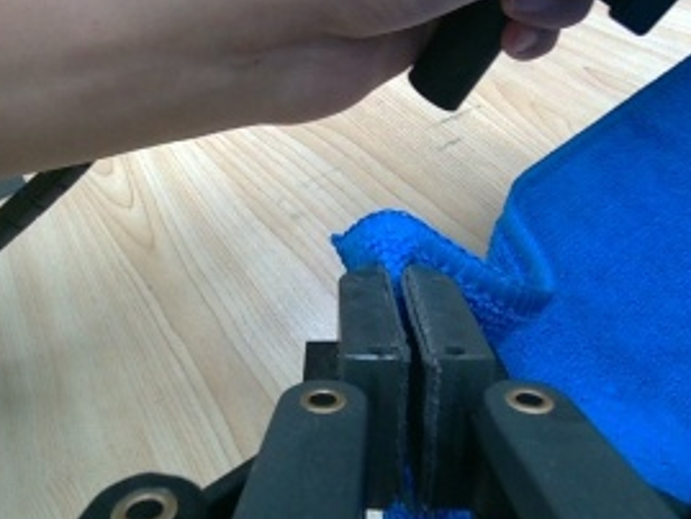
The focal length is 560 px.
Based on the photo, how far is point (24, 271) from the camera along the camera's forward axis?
286mm

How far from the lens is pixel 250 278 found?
0.868 feet

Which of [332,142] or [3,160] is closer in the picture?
[3,160]

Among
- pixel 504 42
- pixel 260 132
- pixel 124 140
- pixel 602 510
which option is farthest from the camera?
pixel 260 132

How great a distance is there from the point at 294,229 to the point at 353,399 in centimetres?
21.9

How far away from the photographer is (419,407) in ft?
0.264

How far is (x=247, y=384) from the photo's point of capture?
22.4 cm

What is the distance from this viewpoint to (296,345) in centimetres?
23.5

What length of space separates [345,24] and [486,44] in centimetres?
6.8

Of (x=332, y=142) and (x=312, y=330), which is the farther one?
(x=332, y=142)

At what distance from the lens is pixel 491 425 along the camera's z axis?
66mm

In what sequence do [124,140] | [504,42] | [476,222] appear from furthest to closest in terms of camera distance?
[476,222], [504,42], [124,140]

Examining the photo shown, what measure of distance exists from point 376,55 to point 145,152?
0.747ft

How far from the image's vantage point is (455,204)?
28.5 centimetres

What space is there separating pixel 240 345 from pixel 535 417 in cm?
18.6

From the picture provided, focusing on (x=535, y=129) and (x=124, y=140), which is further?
(x=535, y=129)

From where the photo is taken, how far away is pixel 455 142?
32.1 centimetres

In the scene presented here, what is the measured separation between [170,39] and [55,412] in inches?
6.48

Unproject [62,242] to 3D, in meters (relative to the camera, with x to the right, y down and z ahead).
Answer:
(-0.151, -0.009, 0.298)

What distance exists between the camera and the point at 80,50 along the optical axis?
13.4cm

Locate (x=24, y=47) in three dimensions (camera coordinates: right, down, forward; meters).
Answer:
(-0.076, -0.050, 0.132)

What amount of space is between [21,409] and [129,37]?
170 mm

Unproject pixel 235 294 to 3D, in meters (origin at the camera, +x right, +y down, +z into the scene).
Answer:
(-0.051, 0.016, 0.259)
